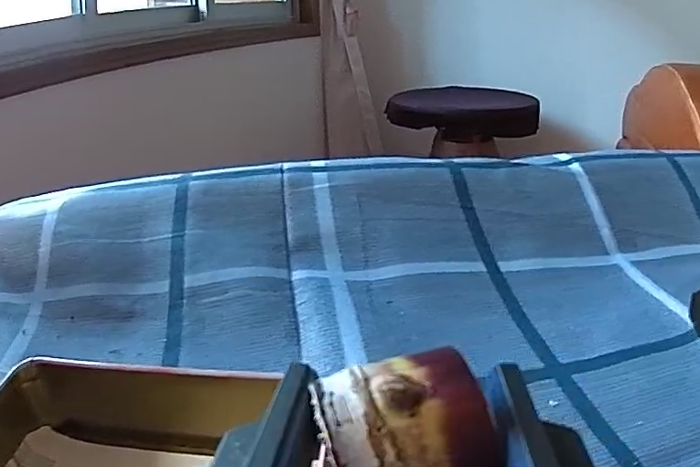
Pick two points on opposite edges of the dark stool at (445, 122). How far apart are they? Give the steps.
Actual size ≈ 56.6 cm
Opposite edges: (389, 122), (539, 122)
Size in pixels = 539 − 389 = 150 px
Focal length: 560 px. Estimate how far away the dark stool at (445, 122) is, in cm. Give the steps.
Distance = focal length × actual size ÷ size in pixels = 560 × 56.6 ÷ 150 = 211.3 cm
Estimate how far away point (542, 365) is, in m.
0.287
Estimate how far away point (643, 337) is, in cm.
30.3
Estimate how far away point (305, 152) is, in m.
2.314
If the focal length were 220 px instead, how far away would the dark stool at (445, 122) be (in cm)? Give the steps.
Distance = focal length × actual size ÷ size in pixels = 220 × 56.6 ÷ 150 = 83.0 cm
